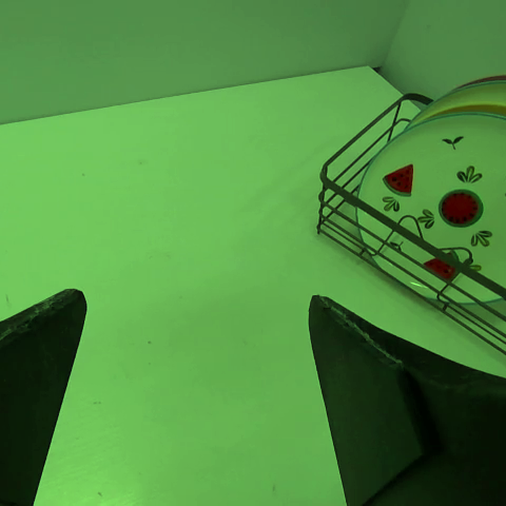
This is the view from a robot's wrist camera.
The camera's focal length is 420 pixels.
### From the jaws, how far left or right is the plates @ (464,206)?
Should be 10.7 in right.

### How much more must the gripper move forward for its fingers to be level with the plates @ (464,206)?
9.3 in more.

